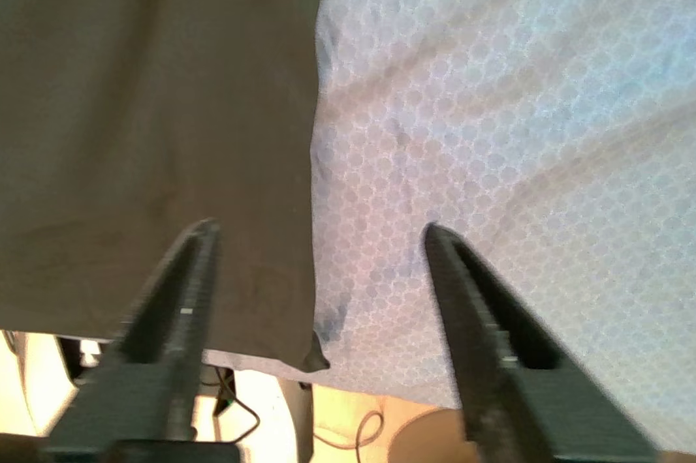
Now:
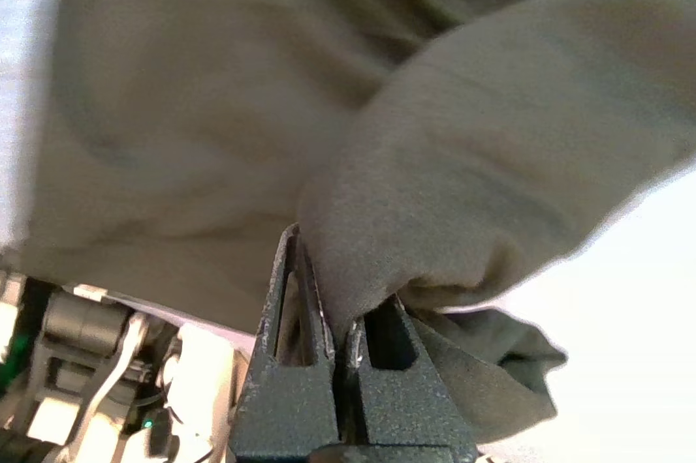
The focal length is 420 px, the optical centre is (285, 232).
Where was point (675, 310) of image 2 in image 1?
[611, 204]
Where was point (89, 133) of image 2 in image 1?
out of view
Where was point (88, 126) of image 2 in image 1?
out of view
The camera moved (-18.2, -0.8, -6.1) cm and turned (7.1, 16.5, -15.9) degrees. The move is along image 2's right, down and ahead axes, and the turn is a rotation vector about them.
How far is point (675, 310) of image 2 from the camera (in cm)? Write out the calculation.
In image 1: (611, 204)
Lens distortion: too large to triangulate
Depth by eye ~ 28.0 cm
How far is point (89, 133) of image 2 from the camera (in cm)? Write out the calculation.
In image 1: out of view, so can't triangulate
Depth by eye ~ 21.4 cm
